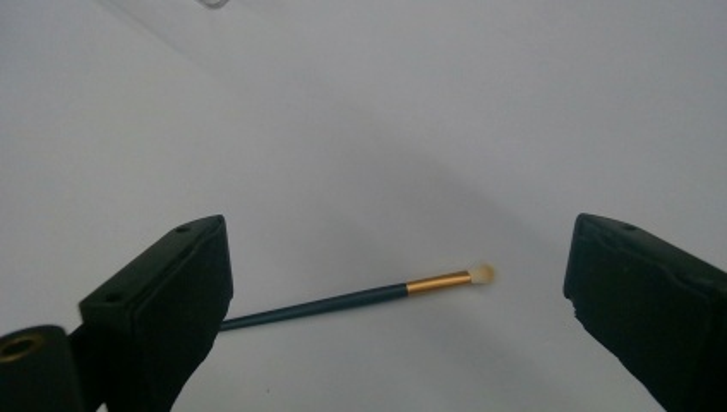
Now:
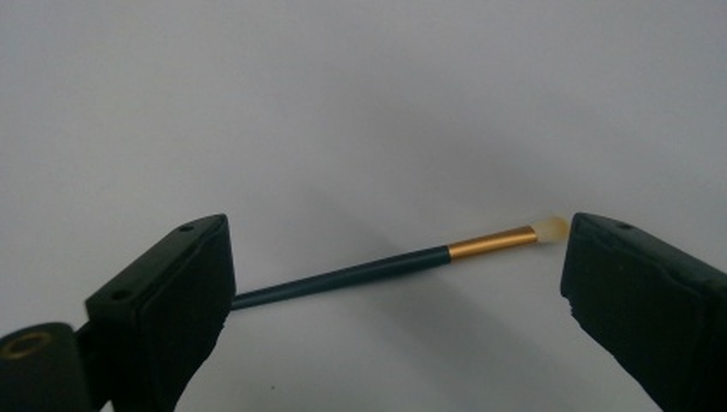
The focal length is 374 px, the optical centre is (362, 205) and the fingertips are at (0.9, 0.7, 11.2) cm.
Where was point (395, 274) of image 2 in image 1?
[367, 303]
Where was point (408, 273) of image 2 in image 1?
[376, 303]
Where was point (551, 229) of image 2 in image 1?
[481, 273]
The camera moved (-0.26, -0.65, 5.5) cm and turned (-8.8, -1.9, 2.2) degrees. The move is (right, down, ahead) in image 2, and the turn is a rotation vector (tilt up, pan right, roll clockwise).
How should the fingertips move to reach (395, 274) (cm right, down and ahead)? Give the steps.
Match in image 1: (367, 303)
Lens distortion: small
Without the rotation = (367, 303) rotated by (8.8, 1.9, -2.2) degrees = (382, 243)
Parallax in y = 243 − 274 = -31 px
Pixels from centre = 243 − 205 = 38 px
Depth = (focal length × move down − pixels from centre × move ahead) ÷ parallax = (374 × (-0.65) − 38 × 5.5) ÷ (-31) = (-243.1 − 209) ÷ (-31) = -452.1 ÷ (-31) = 14.6 cm
Right of the camera = (x − centre x) × depth ÷ focal length = (395 − 362) × 14.6 ÷ 374 = 1.3 cm
Down from the camera = (y − centre y) × depth ÷ focal length = (274 − 205) × 14.6 ÷ 374 = 2.7 cm
Offset = (right, down, depth) − fingertips = (1.3, 2.7, 14.6) − (0.9, 0.7, 11.2) = (0.4, 2.0, 3.4) cm
If I closed now, would that point be between the fingertips? no
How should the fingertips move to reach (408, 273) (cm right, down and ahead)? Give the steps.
Match in image 1: (376, 303)
Lens distortion: small
Without the rotation = (376, 303) rotated by (8.8, 1.9, -2.2) degrees = (390, 243)
Parallax in y = 243 − 273 = -30 px
Pixels from centre = 243 − 205 = 38 px
Depth = (focal length × move down − pixels from centre × move ahead) ÷ parallax = (374 × (-0.65) − 38 × 5.5) ÷ (-30) = (-243.1 − 209) ÷ (-30) = -452.1 ÷ (-30) = 15.1 cm
Right of the camera = (x − centre x) × depth ÷ focal length = (408 − 362) × 15.1 ÷ 374 = 1.9 cm
Down from the camera = (y − centre y) × depth ÷ focal length = (273 − 205) × 15.1 ÷ 374 = 2.7 cm
Offset = (right, down, depth) − fingertips = (1.9, 2.7, 15.1) − (0.9, 0.7, 11.2) = (1.0, 2.0, 3.9) cm
If I closed now, would that point be between the fingertips? no
